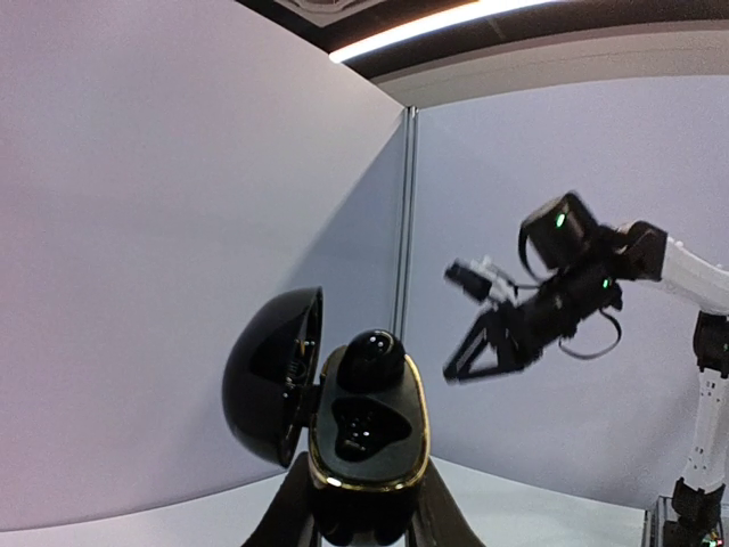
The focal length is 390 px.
range to the open case at (x=362, y=422) ... 3 in
the spot at (x=158, y=440) depth (from camera) ... 21 in
depth to the spot at (x=579, y=152) ... 30 in
